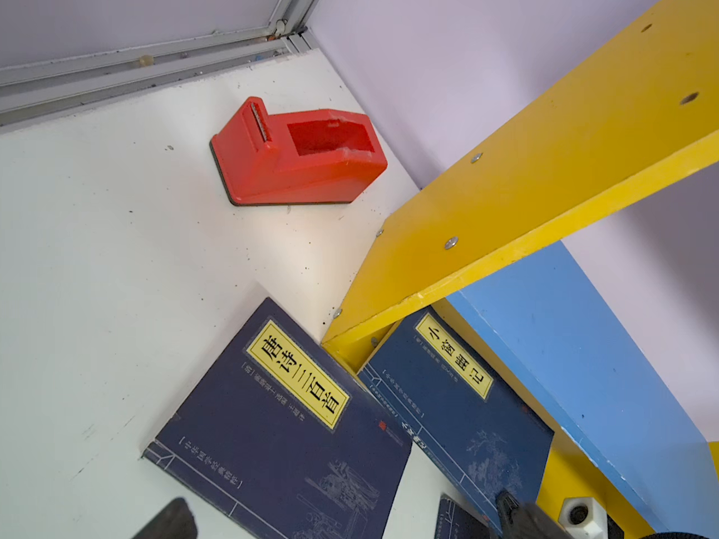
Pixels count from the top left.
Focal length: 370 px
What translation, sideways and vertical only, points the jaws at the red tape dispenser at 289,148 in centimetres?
Left 5 cm and up 5 cm.
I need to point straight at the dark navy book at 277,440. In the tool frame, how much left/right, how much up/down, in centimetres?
Left 6 cm and down 13 cm.
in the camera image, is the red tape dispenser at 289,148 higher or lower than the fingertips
Higher.
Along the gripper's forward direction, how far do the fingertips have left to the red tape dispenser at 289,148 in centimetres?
28 cm.
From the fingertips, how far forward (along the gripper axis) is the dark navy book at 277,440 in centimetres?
15 cm.
